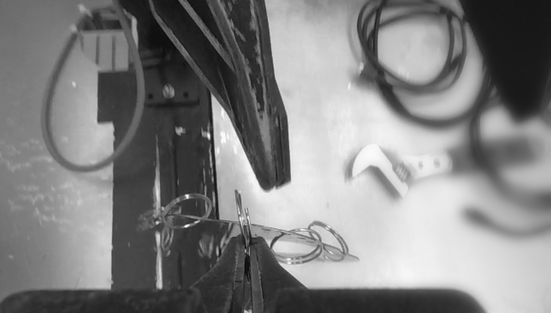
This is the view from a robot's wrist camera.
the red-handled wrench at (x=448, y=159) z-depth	447 mm
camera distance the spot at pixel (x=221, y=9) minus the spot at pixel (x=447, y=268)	-328 mm
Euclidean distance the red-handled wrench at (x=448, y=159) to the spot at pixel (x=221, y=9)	418 mm
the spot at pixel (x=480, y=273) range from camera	423 mm
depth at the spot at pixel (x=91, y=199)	384 mm
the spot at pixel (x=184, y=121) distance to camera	428 mm
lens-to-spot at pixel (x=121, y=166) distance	399 mm
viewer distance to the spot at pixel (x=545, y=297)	425 mm
